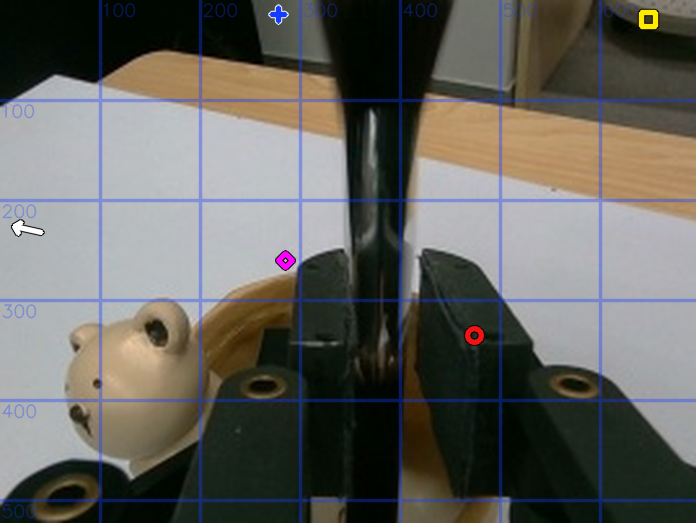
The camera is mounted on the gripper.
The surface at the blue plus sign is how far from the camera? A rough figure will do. 151cm
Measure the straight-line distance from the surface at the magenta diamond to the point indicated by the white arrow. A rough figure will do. 17cm
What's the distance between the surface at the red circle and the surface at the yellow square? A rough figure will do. 179cm
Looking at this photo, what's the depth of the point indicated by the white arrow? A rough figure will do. 31cm
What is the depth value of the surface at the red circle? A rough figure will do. 8cm
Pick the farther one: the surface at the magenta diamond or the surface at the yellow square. The surface at the yellow square
